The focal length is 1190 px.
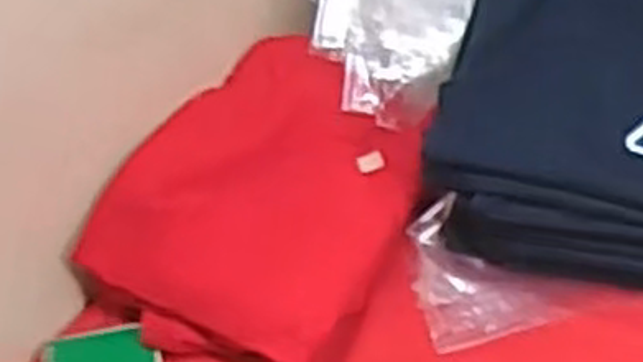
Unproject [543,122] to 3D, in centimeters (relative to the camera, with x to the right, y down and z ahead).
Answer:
(15.6, -4.1, 83.3)

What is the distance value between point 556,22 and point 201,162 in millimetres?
280

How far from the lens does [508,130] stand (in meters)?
0.837

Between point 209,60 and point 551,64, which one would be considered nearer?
point 551,64

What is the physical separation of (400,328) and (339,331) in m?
0.043

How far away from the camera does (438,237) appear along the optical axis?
2.934 feet

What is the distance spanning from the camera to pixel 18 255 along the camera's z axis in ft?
2.817

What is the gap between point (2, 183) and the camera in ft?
2.738

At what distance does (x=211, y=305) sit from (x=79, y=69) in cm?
19.1

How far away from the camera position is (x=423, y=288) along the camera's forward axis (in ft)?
2.820

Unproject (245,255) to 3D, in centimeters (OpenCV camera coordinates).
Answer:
(-5.4, 5.4, 85.9)

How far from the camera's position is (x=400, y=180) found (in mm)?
906

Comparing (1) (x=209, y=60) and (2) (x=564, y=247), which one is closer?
(2) (x=564, y=247)

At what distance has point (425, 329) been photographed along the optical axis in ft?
2.739

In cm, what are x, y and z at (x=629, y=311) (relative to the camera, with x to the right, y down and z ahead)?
(21.6, 9.2, 82.3)

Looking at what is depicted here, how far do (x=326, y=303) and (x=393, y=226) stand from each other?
8.4 centimetres

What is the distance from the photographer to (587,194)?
2.684ft

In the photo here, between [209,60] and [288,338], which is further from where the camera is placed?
[209,60]

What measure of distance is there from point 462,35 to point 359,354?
252 millimetres

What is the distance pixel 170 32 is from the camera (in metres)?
0.903
